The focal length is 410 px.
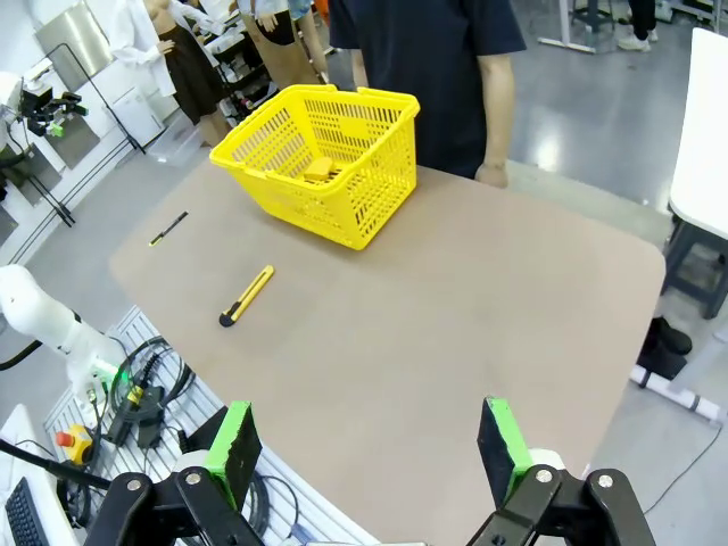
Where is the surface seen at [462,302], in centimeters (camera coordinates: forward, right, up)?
(62.0, 14.8, -2.6)

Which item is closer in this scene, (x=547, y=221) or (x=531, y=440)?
(x=531, y=440)

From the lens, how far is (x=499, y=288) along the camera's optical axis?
0.61m

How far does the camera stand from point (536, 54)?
106.45 inches

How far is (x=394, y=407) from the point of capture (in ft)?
1.82

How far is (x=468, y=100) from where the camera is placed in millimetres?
812

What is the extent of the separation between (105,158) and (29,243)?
121.3 centimetres

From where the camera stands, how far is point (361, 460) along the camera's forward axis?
52.4 centimetres

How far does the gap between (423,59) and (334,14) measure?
0.882 feet

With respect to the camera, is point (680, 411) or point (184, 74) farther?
point (184, 74)

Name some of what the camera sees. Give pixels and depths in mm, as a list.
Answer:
- yellow tape measure (317, 168): 896 mm

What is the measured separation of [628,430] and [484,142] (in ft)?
3.57

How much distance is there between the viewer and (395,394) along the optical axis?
566 mm

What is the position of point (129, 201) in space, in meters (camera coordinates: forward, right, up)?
(3.096, -2.012, 0.710)

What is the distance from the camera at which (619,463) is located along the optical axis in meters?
1.13

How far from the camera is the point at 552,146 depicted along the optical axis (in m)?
2.06

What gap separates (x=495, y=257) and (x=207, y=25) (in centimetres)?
250.2

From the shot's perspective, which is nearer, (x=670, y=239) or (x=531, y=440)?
(x=531, y=440)
